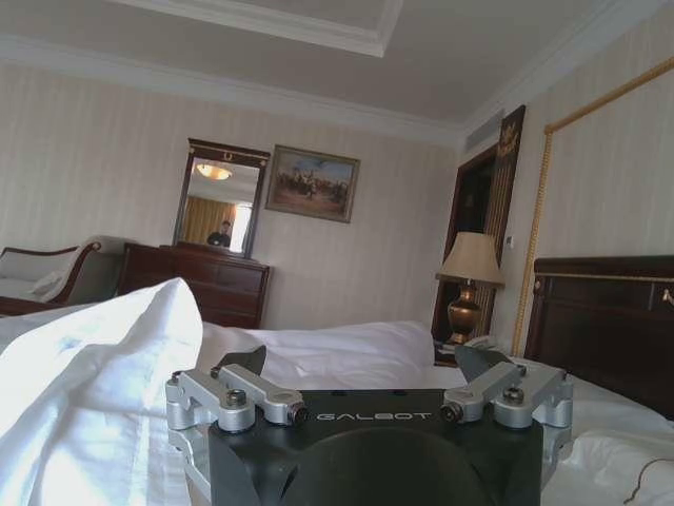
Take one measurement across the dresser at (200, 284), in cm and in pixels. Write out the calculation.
Actual size ≈ 114.4 cm
Endpoints: (124, 268), (264, 299)
Size in the image = √((264 - 124)² + (299 - 268)²) = 143 px
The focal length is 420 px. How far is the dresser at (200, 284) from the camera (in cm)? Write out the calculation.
Distance from the camera = focal length × actual size / size in the image = 420 × 114.4 / 143 = 336.0 cm
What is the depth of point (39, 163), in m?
3.72
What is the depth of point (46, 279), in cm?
314.4
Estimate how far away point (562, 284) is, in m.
2.00
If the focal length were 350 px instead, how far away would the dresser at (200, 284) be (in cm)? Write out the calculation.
Distance from the camera = focal length × actual size / size in the image = 350 × 114.4 / 143 = 280.0 cm
